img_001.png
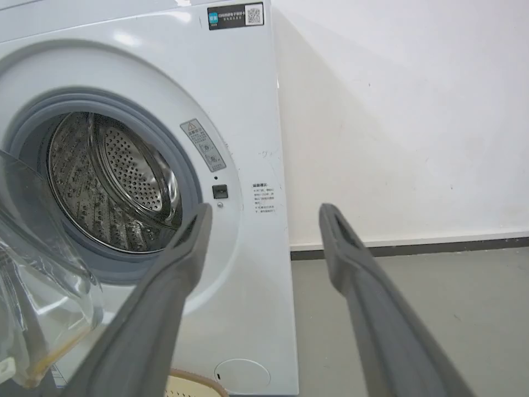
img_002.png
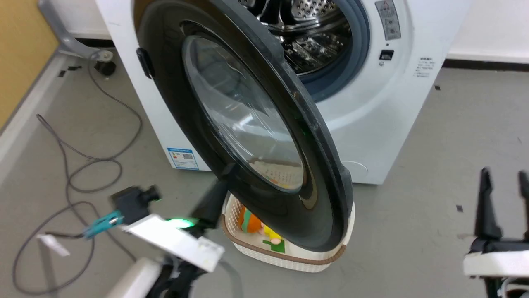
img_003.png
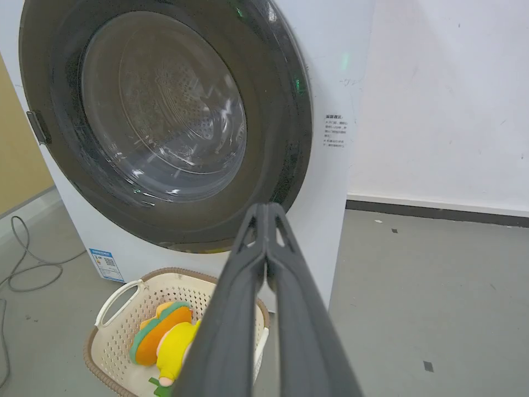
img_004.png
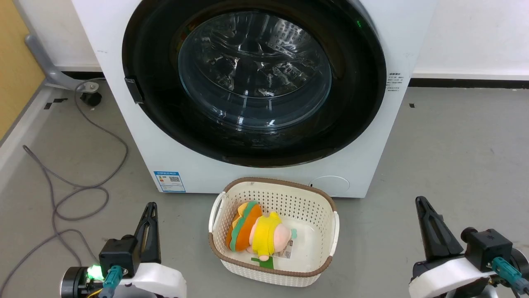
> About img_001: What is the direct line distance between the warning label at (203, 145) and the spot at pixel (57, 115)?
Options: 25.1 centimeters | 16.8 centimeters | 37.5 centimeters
25.1 centimeters
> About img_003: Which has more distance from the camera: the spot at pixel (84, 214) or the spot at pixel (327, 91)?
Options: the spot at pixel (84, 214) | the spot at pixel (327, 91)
the spot at pixel (84, 214)
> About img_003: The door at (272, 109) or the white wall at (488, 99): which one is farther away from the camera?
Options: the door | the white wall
the white wall
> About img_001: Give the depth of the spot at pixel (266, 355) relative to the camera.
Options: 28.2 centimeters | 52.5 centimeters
52.5 centimeters
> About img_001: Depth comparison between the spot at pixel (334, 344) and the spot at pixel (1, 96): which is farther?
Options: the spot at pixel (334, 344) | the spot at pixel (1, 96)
the spot at pixel (334, 344)
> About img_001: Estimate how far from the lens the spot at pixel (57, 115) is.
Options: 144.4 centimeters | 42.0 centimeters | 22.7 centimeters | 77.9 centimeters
42.0 centimeters
